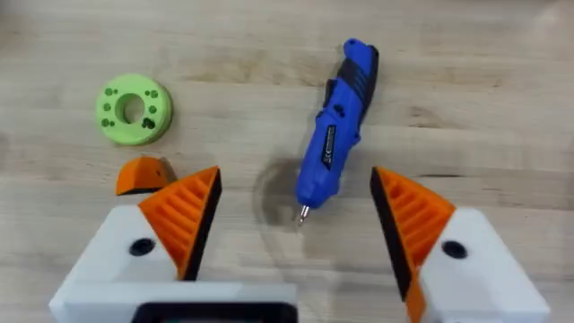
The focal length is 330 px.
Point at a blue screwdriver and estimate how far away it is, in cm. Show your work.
Pixel: (350, 90)
Endpoints: (314, 208), (363, 43)
Size in the image = √((363 - 314)² + (208 - 43)²) = 172 px
Physical size ≈ 19.9 cm
Depth = focal length · physical size / size in the image = 330 · 19.9 / 172 = 38.2 cm
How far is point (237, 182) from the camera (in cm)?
41.1
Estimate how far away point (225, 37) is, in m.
0.425
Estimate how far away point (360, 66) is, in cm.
37.8
